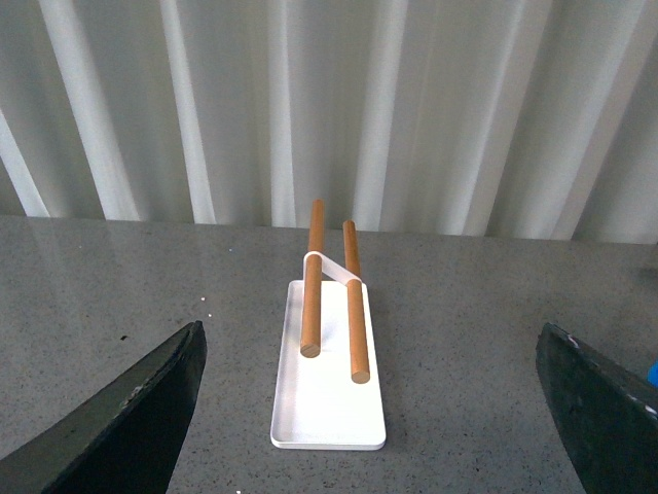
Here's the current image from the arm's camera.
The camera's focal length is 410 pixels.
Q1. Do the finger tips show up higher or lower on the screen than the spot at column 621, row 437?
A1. Higher.

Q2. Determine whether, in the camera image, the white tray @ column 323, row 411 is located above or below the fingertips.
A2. Below.

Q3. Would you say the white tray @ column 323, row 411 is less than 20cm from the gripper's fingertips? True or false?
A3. False.

